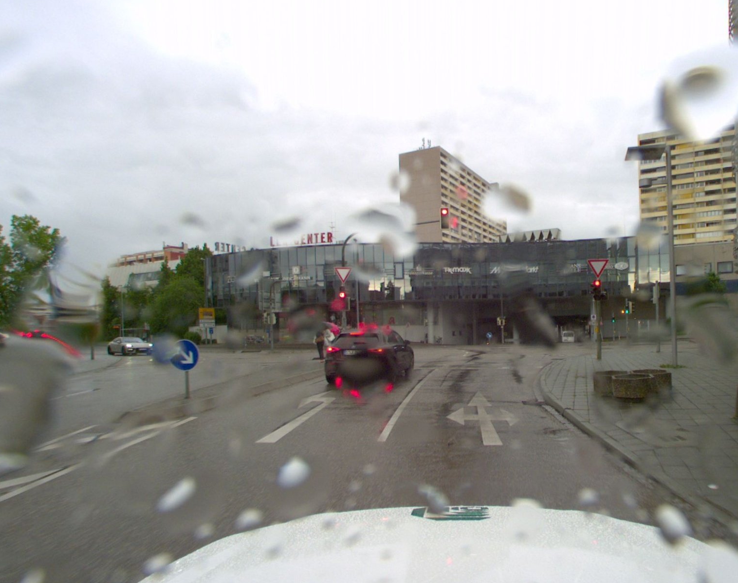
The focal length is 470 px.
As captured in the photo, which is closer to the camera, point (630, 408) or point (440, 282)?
point (630, 408)

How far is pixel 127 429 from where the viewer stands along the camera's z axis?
7469 millimetres

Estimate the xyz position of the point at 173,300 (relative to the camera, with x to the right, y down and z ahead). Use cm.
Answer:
(-2828, 149, 7660)

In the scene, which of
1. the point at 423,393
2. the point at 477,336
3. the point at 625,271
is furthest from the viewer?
the point at 477,336

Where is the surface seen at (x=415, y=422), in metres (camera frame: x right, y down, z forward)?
(0.78, 2.04, 7.33)

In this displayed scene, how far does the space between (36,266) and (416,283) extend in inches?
1410

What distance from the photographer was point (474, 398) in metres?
9.44

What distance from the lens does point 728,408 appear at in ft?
21.0

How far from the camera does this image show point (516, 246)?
189 feet

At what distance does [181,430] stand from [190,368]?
2.56m

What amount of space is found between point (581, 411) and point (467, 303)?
63801 mm

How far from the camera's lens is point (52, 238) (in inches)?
1373

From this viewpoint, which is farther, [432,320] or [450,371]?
[432,320]

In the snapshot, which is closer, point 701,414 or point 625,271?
point 701,414

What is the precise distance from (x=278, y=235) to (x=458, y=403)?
56321 millimetres

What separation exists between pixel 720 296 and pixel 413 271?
35798 millimetres

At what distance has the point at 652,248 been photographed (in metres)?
52.0

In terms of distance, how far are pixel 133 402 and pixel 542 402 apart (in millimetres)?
7803

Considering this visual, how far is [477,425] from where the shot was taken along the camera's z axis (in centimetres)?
705

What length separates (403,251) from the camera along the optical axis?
57.9 m

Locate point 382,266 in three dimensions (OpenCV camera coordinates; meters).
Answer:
(2.28, -2.88, 57.99)

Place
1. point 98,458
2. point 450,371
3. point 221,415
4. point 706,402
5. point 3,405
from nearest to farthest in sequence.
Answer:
point 98,458
point 706,402
point 221,415
point 3,405
point 450,371

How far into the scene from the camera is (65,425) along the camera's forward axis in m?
8.33
